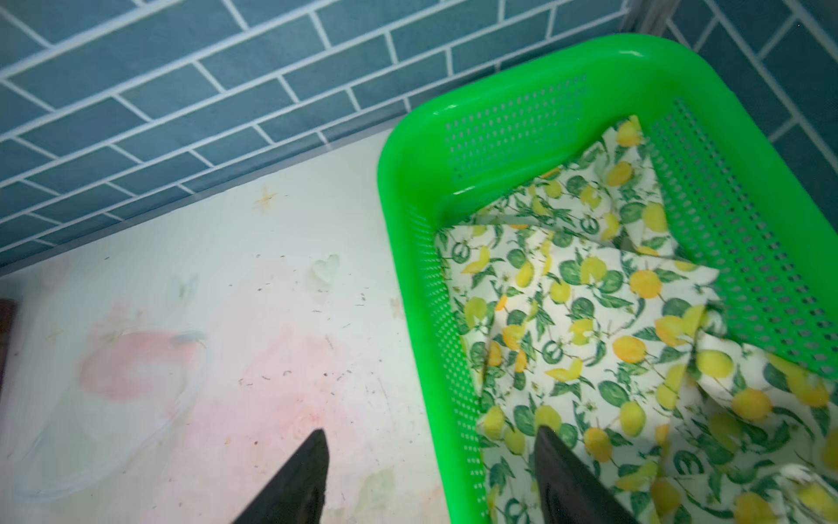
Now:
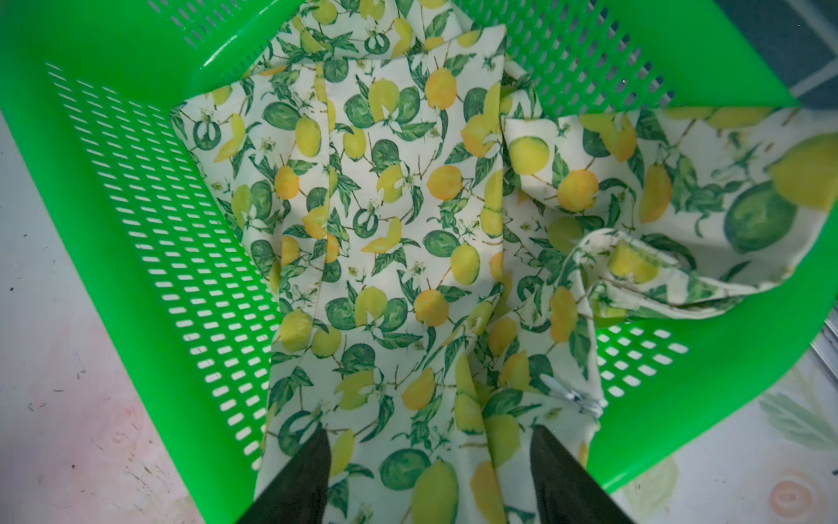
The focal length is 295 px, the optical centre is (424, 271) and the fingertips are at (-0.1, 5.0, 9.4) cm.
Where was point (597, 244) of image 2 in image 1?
[791, 474]
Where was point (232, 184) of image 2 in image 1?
[469, 292]
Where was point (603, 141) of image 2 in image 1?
[788, 382]
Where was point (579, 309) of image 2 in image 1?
[777, 522]
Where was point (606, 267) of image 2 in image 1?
[794, 493]
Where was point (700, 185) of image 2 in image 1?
out of view
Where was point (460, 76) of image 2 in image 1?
[667, 284]
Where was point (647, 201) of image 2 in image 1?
[830, 450]
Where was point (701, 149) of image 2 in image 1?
out of view
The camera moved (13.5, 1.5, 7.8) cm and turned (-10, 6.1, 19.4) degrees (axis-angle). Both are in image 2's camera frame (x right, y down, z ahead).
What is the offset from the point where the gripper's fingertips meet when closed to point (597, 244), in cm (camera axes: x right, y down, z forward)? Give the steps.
Match in image 1: (791, 474)
Lens distortion: small
With the camera's turn undone = (791, 474) rotated by (10, -6.1, -19.4) degrees = (732, 287)
Shift in x = 732 − 597 = 135 px
Pixels from centre = 732 − 424 = 308 px
Depth = (focal length × move right − pixels from centre × move ahead) ÷ shift = (295 × 13.5 − 308 × 7.8) ÷ 135 = (3982.5 − 2402.4) ÷ 135 = 1580.1 ÷ 135 = 11.7 cm
Right of the camera = (x − centre x) × depth ÷ focal length = (597 − 424) × 11.7 ÷ 295 = 6.9 cm
Down from the camera = (y − centre y) × depth ÷ focal length = (244 − 271) × 11.7 ÷ 295 = -1.1 cm
From the fingertips = (right, down, depth) − fingertips = (6.9, -1.1, 11.7) − (-0.1, 5.0, 9.4) = (7.0, -6.1, 2.3) cm
Would closing now pinch that exact spot? no
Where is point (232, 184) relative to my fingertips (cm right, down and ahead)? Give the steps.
Match in image 1: (469, 292)
Lens distortion: small
With the camera's turn undone = (469, 292) rotated by (10, -6.1, -19.4) degrees = (434, 231)
Shift in x = 434 − 232 = 202 px
Pixels from centre = 434 − 424 = 10 px
Depth = (focal length × move right − pixels from centre × move ahead) ÷ shift = (295 × 13.5 − 10 × 7.8) ÷ 202 = (3982.5 − 78) ÷ 202 = 3904.5 ÷ 202 = 19.3 cm
Right of the camera ≈ -12.6 cm
Down from the camera ≈ -5.4 cm
From the fingertips = (right, down, depth) − fingertips = (-12.6, -5.4, 19.3) − (-0.1, 5.0, 9.4) = (-12.5, -10.4, 9.9) cm
Would closing now pinch that exact spot? no
